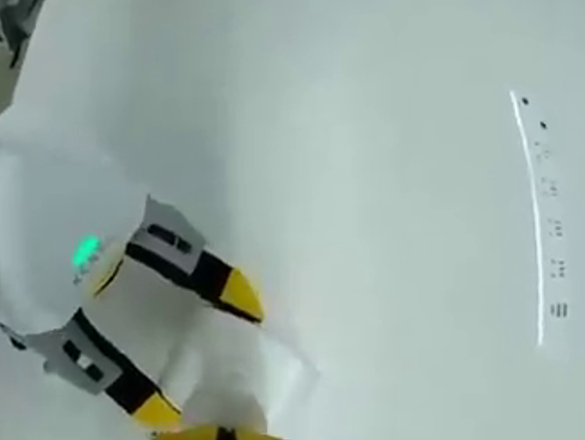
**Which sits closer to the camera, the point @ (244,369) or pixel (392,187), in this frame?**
point @ (244,369)

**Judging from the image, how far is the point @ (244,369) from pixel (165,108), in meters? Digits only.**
0.267

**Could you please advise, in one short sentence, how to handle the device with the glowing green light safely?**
Please keep your hands clear of its moving parts while it is powered on.

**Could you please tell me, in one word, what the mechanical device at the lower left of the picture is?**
Gripper

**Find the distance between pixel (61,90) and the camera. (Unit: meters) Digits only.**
0.344

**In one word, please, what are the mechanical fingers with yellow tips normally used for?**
Grasping

